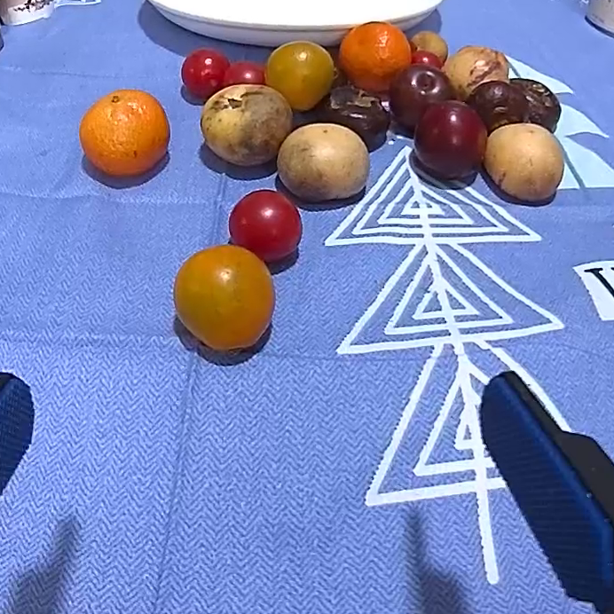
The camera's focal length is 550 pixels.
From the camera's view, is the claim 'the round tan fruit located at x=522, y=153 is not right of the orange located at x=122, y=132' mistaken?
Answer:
Yes
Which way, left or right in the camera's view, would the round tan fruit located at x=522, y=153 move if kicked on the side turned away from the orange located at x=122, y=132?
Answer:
Left
